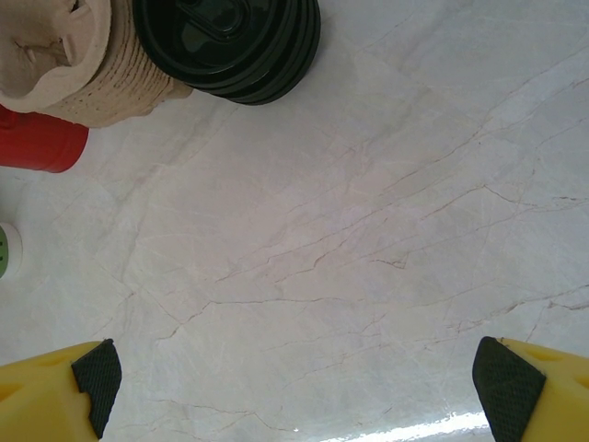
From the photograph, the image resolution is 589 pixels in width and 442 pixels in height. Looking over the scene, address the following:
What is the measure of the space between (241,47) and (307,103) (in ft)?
0.196

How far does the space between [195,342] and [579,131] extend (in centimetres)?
28.1

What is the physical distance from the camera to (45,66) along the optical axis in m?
0.242

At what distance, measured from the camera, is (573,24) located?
18.4 centimetres

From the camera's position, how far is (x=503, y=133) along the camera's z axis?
19.6 cm

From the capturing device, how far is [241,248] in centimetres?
26.6

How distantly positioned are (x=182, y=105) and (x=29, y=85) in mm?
100

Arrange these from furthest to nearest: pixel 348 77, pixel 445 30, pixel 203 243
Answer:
pixel 203 243 → pixel 348 77 → pixel 445 30

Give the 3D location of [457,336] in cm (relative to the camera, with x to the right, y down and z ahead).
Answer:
(9.6, 6.5, 20.6)

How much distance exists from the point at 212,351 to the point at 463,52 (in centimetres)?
26.2

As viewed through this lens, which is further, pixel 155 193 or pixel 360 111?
pixel 155 193

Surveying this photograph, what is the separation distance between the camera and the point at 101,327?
1.076ft

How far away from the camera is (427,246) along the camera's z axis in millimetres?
213

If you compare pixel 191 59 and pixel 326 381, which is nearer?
pixel 191 59

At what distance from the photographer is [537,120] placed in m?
0.190

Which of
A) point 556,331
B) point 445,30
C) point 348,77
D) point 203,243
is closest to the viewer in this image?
point 556,331

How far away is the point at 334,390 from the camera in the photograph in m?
0.236

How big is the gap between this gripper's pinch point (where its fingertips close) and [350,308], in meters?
0.146

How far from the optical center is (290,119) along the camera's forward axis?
0.818 ft

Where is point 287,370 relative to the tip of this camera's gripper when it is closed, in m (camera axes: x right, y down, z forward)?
(-0.003, 0.068, 0.158)

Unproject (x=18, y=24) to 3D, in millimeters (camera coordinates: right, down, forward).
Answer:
(-178, -130, 236)

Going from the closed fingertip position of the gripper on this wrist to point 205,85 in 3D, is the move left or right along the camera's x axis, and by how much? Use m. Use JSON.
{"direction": "left", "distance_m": 0.048}

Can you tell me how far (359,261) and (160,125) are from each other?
0.197 meters

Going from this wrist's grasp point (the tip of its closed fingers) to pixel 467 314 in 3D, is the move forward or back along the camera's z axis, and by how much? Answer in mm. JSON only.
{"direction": "forward", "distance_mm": 111}

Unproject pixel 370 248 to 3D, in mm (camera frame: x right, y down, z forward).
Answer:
(50, 16, 227)

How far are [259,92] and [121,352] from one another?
25.4 cm

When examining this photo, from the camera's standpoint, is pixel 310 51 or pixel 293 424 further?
pixel 293 424
